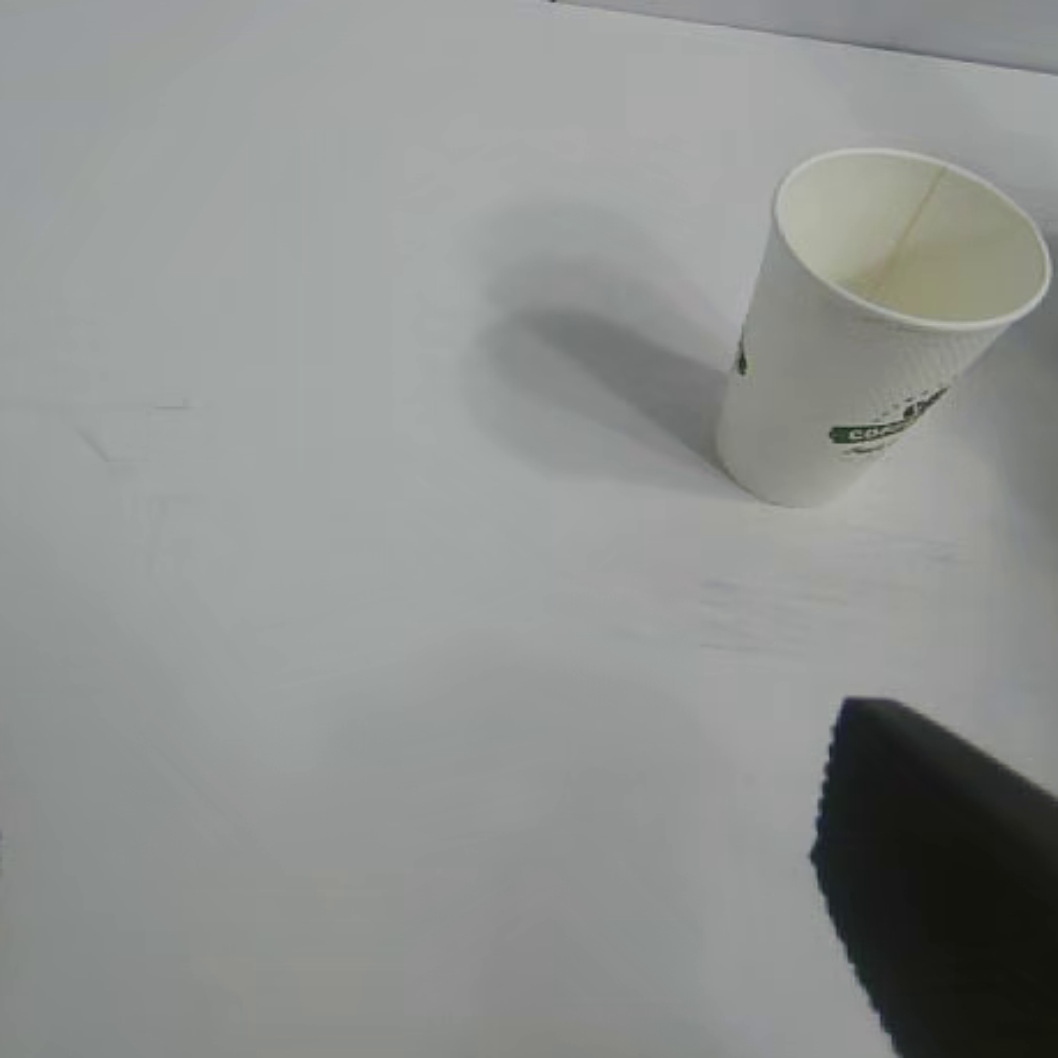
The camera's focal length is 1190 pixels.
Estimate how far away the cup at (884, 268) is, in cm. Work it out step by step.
True size ~ 12.9 cm
Endpoints: (717, 430), (979, 176)
Apparent size = sqrt((979 - 717)**2 + (430 - 176)**2) = 365 px
Depth = focal length * true size / apparent size = 1190 * 12.9 / 365 = 42.1 cm
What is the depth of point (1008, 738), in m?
0.422
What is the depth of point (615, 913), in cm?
36.9
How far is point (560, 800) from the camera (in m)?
0.391
